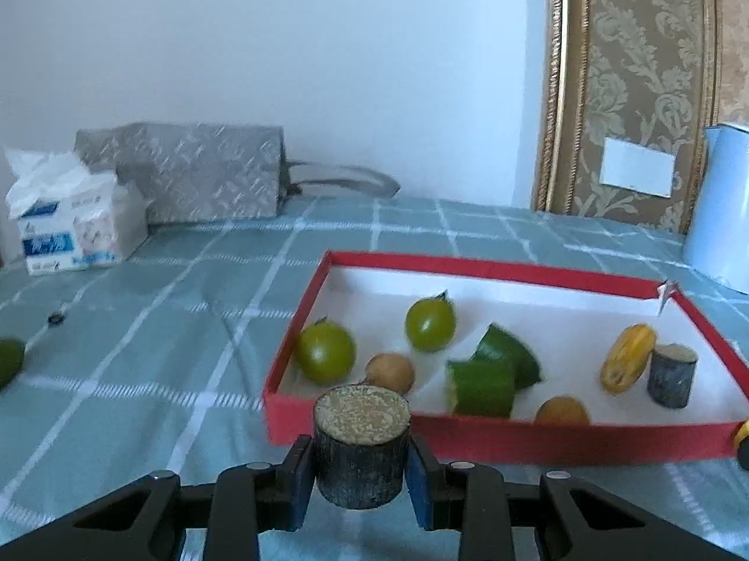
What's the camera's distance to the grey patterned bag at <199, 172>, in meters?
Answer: 0.495 meters
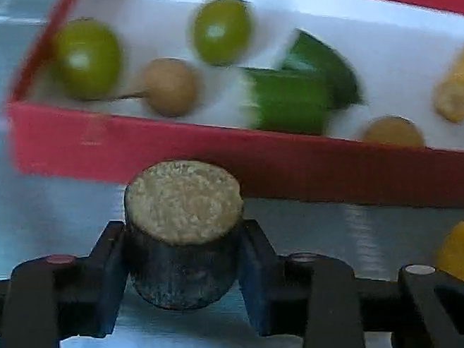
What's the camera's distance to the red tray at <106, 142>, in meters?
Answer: 0.185 meters
